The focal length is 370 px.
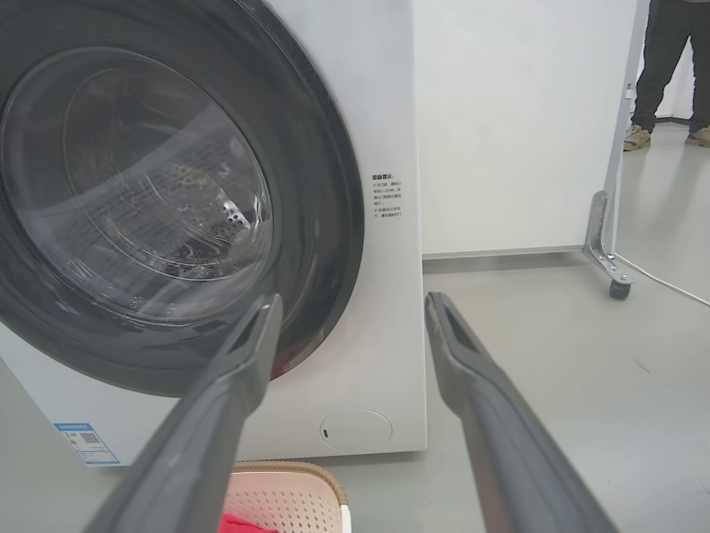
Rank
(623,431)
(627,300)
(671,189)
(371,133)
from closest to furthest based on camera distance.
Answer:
(371,133) → (623,431) → (627,300) → (671,189)

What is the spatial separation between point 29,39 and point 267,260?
0.297m

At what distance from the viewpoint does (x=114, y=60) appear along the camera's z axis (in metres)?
0.355

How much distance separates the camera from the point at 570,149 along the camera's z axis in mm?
927

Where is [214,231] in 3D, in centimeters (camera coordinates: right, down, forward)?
(-17.8, -4.4, 46.6)

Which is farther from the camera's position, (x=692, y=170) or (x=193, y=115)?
(x=692, y=170)

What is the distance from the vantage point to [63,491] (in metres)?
0.612

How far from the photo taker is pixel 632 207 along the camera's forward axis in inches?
56.03

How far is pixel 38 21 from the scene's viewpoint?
0.328 metres

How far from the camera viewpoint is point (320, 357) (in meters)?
0.496

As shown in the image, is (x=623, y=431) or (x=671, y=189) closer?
(x=623, y=431)

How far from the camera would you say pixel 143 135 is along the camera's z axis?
16.43 inches

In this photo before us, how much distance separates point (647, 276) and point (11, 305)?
53.72 inches

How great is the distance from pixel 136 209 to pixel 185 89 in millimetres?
176

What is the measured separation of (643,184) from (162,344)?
6.742 ft

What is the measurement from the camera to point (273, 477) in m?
0.463

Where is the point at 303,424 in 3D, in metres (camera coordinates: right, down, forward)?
(-0.082, 0.249, 0.555)

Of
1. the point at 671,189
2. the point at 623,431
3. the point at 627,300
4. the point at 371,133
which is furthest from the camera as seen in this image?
the point at 671,189

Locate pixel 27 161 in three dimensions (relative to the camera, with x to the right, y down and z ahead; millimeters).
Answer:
(-368, -118, 413)

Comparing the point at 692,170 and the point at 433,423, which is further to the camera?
the point at 692,170

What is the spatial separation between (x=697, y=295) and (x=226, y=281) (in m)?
1.109

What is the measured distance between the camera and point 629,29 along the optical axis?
2.640 feet

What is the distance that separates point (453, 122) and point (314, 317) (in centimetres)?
71.9
